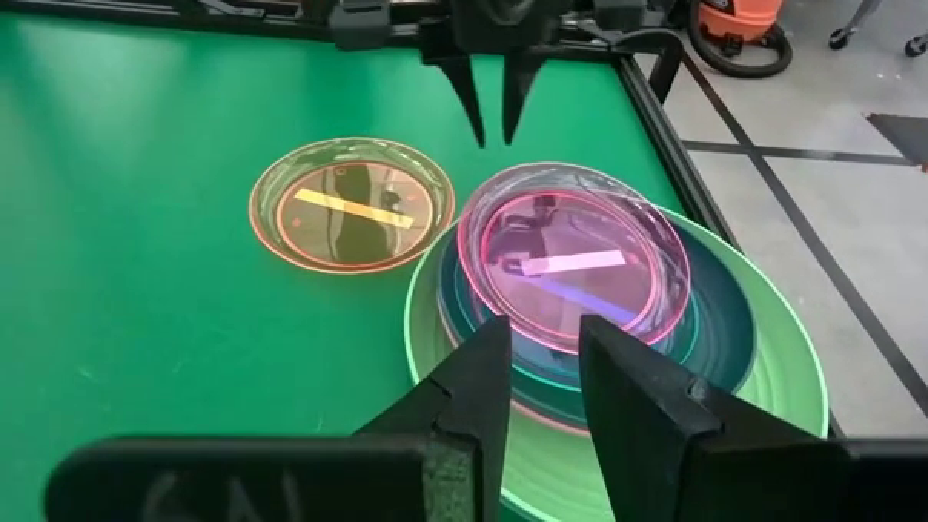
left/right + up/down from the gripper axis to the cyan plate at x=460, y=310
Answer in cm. left by 3.1 cm, down by 7.8 cm
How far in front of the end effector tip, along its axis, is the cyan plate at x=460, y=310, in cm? approximately 16.2 cm
